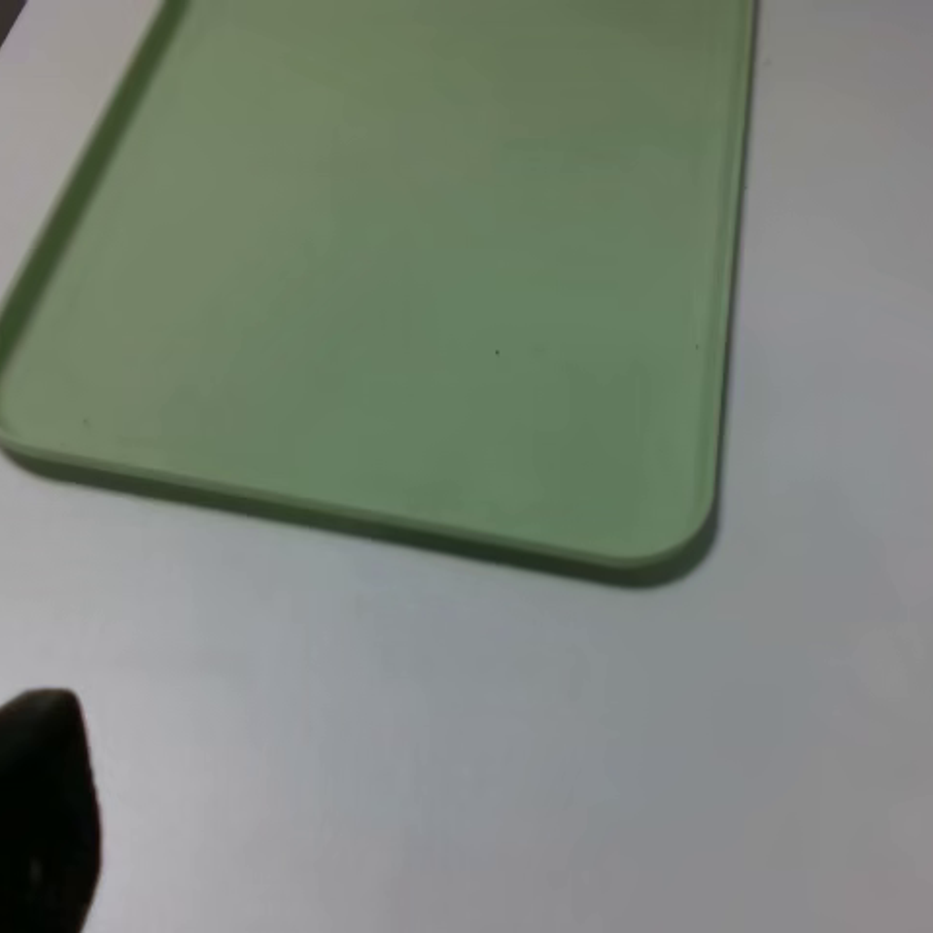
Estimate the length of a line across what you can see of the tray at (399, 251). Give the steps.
True size ≈ 26.4 cm
Edges: (41, 235), (732, 294)
Apparent size = √((732 - 41)² + (294 - 235)²) = 694 px
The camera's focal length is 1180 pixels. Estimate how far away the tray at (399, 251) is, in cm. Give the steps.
Distance = focal length · true size / apparent size = 1180 · 26.4 / 694 = 44.9 cm
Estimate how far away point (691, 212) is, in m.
0.486
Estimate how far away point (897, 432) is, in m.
0.434
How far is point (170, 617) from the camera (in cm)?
37.4
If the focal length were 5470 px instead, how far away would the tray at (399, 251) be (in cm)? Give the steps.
Distance = focal length · true size / apparent size = 5470 · 26.4 / 694 = 208.1 cm
